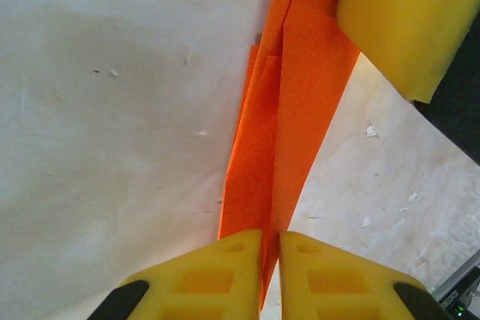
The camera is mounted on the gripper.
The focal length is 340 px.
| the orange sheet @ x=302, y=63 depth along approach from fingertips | 2.7 cm |
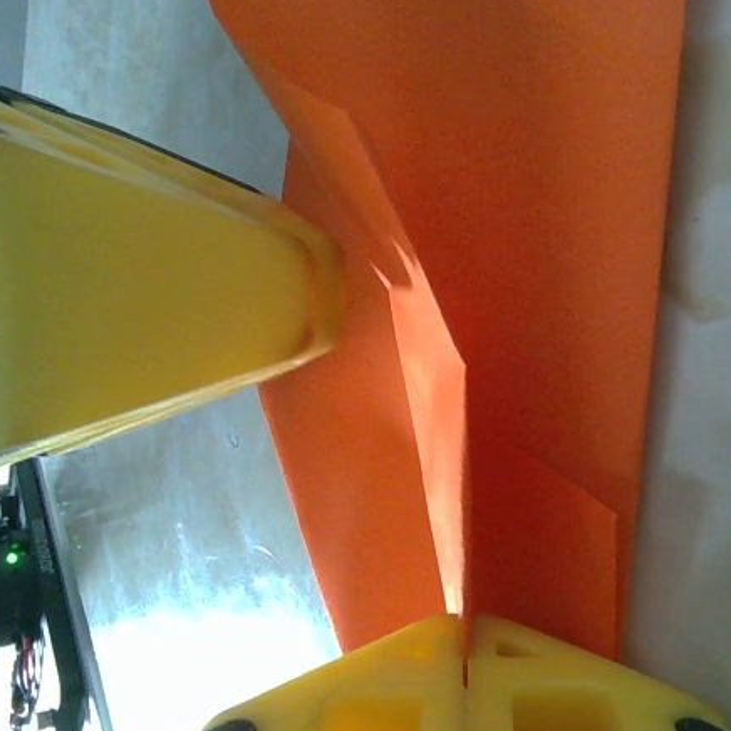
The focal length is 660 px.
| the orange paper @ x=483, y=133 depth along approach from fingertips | 2.9 cm |
